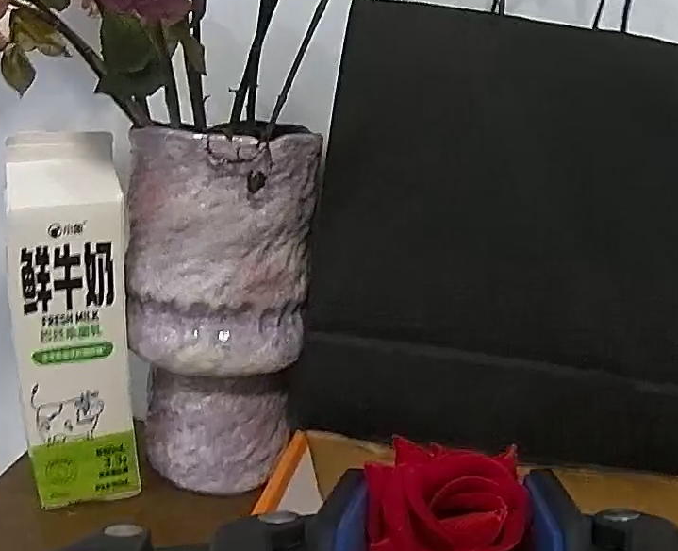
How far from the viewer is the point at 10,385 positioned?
61.0 centimetres

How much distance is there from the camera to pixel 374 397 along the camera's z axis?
0.425 metres

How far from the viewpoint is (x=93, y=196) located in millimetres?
397

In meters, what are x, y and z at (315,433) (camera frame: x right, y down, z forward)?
(-0.015, 0.093, 0.412)

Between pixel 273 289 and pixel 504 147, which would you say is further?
pixel 273 289

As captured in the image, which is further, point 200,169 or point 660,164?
point 200,169

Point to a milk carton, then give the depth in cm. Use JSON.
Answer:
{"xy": [73, 316], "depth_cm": 40.3}

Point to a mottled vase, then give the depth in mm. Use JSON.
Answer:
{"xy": [219, 288], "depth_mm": 410}

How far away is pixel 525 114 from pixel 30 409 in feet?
1.122

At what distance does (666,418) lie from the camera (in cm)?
38.7

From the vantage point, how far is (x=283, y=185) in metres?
0.416

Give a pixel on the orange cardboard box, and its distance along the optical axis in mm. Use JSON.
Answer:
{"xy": [285, 486], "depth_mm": 359}

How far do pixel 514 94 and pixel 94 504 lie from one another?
0.367m

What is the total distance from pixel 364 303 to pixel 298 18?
0.220 m

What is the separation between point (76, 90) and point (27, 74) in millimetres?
178

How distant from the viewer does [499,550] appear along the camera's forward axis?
123 mm

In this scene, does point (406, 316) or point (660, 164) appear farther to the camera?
point (406, 316)

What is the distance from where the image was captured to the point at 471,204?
393mm

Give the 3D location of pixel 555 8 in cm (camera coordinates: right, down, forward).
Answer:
(14.7, -19.2, 45.7)

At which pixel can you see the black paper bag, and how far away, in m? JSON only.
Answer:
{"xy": [539, 250], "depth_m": 0.389}

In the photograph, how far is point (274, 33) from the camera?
49.4 centimetres
